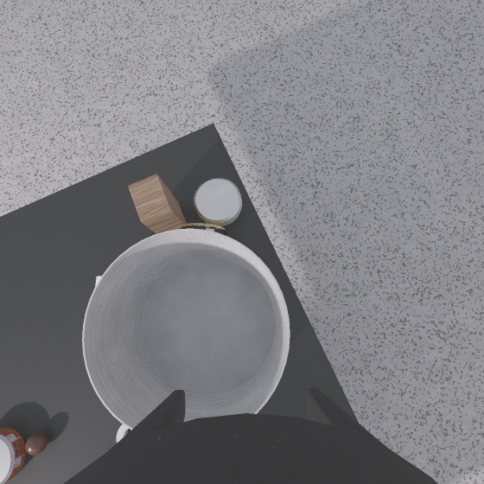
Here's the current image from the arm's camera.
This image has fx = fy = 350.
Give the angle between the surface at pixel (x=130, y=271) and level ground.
roughly 90°
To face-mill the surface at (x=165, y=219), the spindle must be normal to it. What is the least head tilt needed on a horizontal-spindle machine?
roughly 0°
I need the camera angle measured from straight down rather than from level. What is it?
roughly 12°
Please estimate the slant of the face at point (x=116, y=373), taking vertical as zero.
roughly 0°
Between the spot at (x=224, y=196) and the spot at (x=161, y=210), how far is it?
roughly 14.4 centimeters
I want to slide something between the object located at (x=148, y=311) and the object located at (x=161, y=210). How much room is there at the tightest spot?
roughly 5.0 centimeters
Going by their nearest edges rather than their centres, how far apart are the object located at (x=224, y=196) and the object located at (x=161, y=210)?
roughly 2.7 centimeters
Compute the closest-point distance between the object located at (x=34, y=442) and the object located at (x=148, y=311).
roughly 20.5 centimeters
